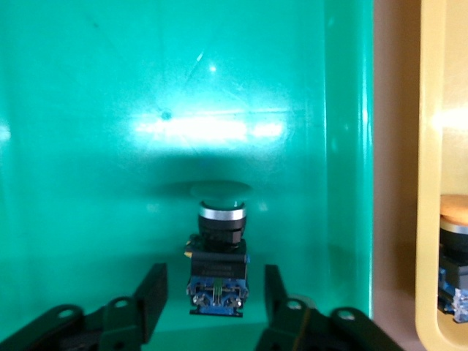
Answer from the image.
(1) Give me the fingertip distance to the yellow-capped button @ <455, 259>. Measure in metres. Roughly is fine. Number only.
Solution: 0.16
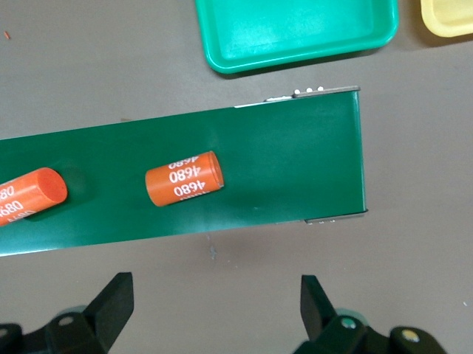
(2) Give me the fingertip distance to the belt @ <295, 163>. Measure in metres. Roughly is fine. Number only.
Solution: 0.21
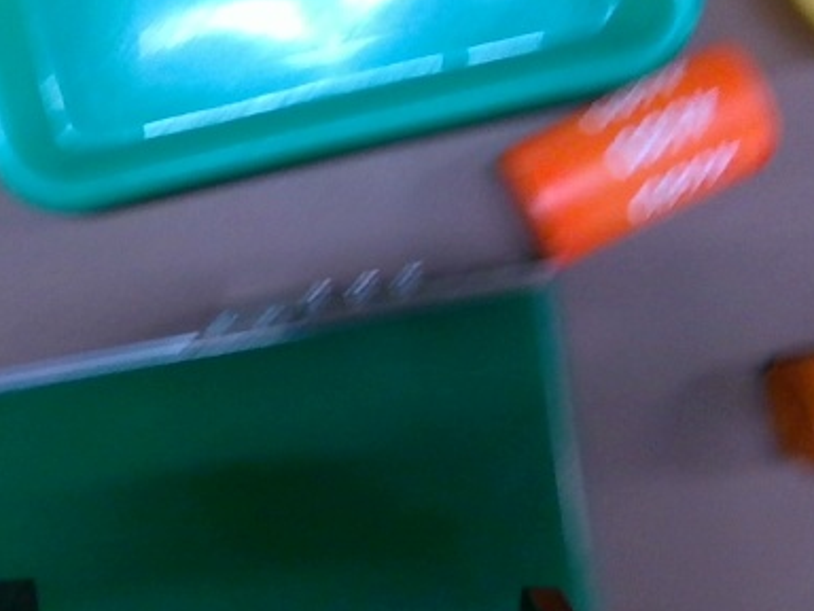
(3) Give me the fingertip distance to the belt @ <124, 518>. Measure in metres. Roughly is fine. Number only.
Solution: 0.11
